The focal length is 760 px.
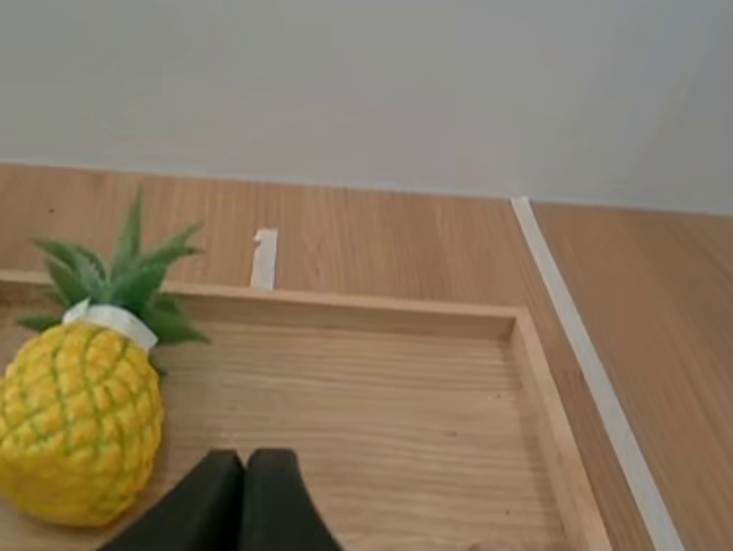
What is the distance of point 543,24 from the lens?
1.457 feet

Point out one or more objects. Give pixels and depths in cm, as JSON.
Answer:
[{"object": "pineapple", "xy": [73, 418], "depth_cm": 23.0}, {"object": "tray", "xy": [369, 428], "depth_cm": 31.6}]

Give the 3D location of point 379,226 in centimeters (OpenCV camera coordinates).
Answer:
(0.7, -3.0, 46.2)

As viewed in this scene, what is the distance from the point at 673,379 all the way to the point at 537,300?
8.0 cm

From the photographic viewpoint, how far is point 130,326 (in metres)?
0.279

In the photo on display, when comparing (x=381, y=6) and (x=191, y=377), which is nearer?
(x=191, y=377)

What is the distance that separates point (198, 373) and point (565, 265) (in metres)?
0.229

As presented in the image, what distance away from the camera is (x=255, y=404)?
318 mm

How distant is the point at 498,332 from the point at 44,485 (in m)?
0.217

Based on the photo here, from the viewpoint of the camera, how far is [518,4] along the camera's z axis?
437 millimetres

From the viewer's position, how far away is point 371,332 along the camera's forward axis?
1.196 ft

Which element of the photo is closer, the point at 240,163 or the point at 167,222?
the point at 167,222

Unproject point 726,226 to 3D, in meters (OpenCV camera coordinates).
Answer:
(0.239, -0.033, 0.512)

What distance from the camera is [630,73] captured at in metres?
0.465

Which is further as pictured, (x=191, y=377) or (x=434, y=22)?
(x=434, y=22)

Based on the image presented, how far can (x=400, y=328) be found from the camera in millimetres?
364

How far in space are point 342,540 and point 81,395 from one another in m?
0.104

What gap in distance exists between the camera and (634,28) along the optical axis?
0.449 metres
